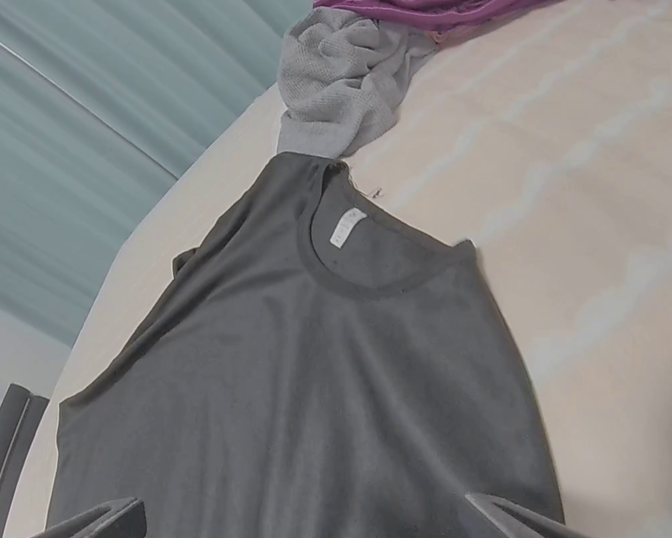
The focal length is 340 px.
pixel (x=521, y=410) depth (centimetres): 11.2
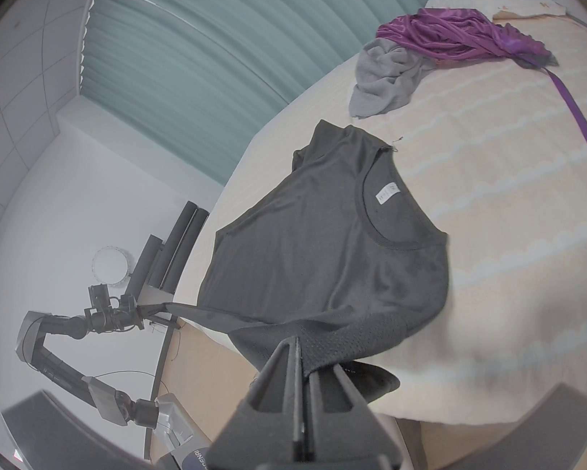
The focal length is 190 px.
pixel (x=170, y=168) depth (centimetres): 208.8
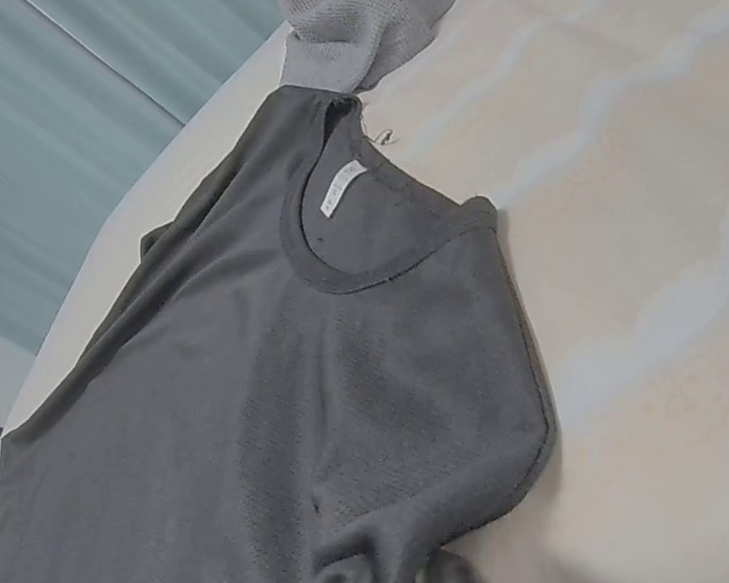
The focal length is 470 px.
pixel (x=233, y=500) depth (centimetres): 15.0
